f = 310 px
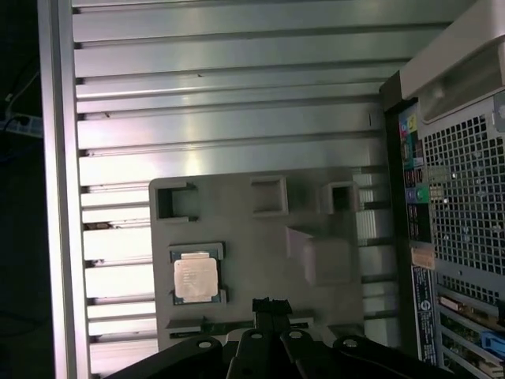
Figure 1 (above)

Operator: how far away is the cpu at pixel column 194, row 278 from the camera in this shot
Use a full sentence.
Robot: The cpu at pixel column 194, row 278 lies at roughly 12.2 inches from the camera.
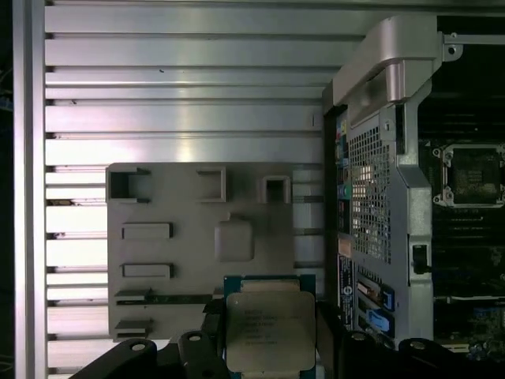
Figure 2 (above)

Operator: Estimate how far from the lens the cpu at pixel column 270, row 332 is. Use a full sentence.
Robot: The distance between the lens and the cpu at pixel column 270, row 332 is 5.6 inches.
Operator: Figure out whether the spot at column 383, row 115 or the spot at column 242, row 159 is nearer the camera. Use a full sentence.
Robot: Measured from the camera, the closer of the spot at column 242, row 159 and the spot at column 383, row 115 is the spot at column 383, row 115.
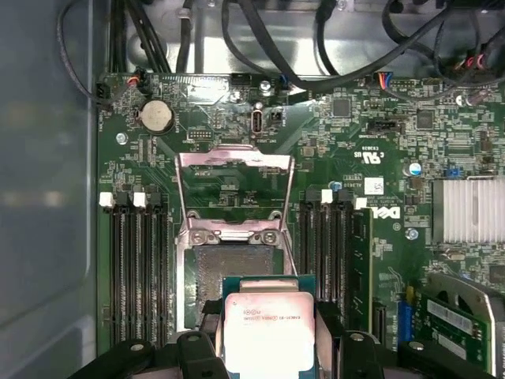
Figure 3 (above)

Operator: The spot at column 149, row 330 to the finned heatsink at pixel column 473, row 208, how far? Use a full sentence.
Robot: The estimated distance from the finned heatsink at pixel column 473, row 208 to the spot at column 149, row 330 is 9.1 inches.
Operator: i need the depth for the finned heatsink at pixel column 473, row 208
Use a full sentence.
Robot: The finned heatsink at pixel column 473, row 208 appears at a camera distance of 8.1 inches.
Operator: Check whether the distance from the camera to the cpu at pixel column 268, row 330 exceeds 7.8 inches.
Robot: nope
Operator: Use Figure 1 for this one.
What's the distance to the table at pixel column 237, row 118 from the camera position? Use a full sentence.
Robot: The table at pixel column 237, row 118 lies at roughly 13.3 inches from the camera.
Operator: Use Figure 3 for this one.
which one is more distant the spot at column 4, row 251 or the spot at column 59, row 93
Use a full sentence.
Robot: Of the two, the spot at column 4, row 251 and the spot at column 59, row 93, the farther is the spot at column 59, row 93.
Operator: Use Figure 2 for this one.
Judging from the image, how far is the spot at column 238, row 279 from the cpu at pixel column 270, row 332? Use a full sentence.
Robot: The vector from the spot at column 238, row 279 to the cpu at pixel column 270, row 332 has a length of 1.1 inches.
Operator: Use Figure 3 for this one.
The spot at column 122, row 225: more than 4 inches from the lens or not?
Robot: yep
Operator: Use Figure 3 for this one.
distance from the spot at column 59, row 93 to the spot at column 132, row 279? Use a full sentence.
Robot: The estimated distance from the spot at column 132, row 279 to the spot at column 59, row 93 is 4.8 inches.
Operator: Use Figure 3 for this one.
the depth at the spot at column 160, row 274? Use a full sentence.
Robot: Seen from the camera, the spot at column 160, row 274 lies at a depth of 8.1 inches.
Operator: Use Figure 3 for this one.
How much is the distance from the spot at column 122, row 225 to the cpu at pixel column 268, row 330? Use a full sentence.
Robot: The vector from the spot at column 122, row 225 to the cpu at pixel column 268, row 330 has a length of 4.7 inches.
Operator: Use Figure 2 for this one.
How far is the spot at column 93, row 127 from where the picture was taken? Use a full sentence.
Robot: The distance from the camera to the spot at column 93, row 127 is 14.5 inches.
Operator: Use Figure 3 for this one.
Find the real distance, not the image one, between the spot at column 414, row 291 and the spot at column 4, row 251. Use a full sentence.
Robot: The distance separating the spot at column 414, row 291 and the spot at column 4, row 251 is roughly 9.0 inches.
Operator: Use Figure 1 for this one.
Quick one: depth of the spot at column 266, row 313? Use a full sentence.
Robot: The scene depth at the spot at column 266, row 313 is 5.7 inches.
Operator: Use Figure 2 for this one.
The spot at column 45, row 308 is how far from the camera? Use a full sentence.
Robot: Looking through the camera, the spot at column 45, row 308 is about 14.4 inches away.
